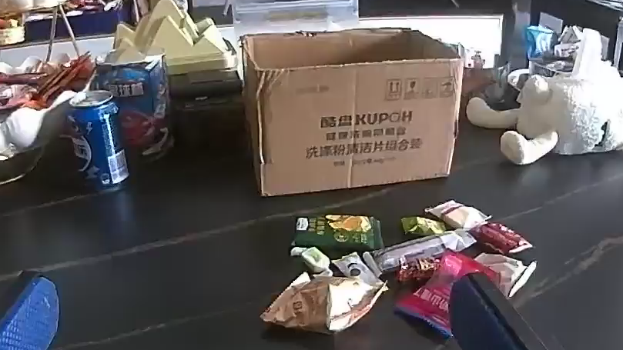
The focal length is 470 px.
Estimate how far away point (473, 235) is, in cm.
42.9
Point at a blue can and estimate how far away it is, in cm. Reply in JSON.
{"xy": [98, 139], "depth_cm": 52.8}
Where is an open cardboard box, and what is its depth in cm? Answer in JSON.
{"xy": [350, 110], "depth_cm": 48.8}
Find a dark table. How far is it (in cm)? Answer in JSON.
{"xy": [144, 287], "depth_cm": 40.4}
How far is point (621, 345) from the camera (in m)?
0.274
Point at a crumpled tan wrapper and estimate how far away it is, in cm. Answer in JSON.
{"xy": [321, 304], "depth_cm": 33.4}
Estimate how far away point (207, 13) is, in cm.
176.4
